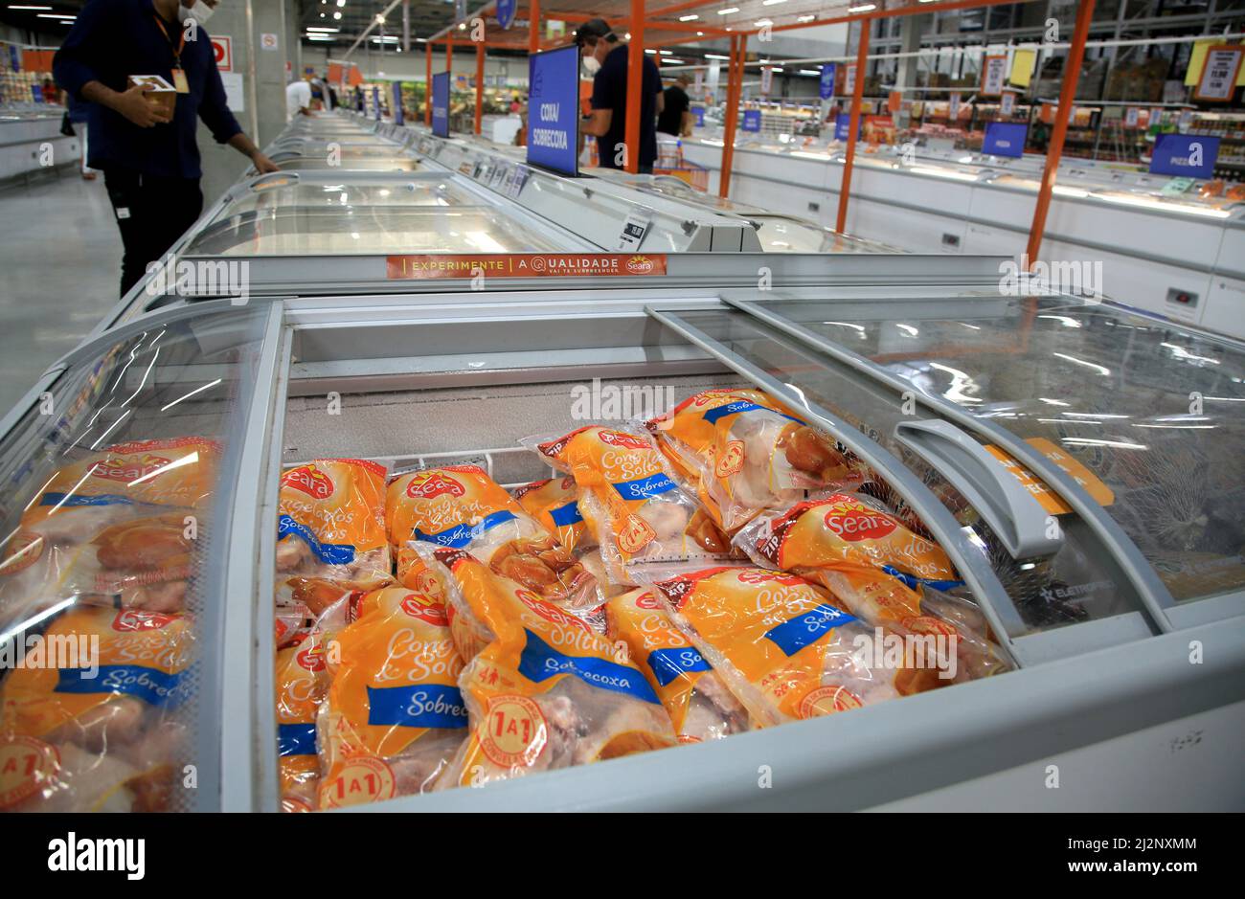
Along the camera's viewing axis, the frozen chicken package at 789,645 is 809 millimetres out.
The segment joining the frozen chicken package at 789,645 and the orange banner on freezer at 524,265 has a length of 661 millimetres.
In this image, the depth of the orange banner on freezer at 524,265 is roughly 1252 millimetres.
The point at 484,401 is at a depth of 1196 millimetres.
Compared with the point at 247,714, the point at 388,519 is farther from the lens by 428 millimetres.
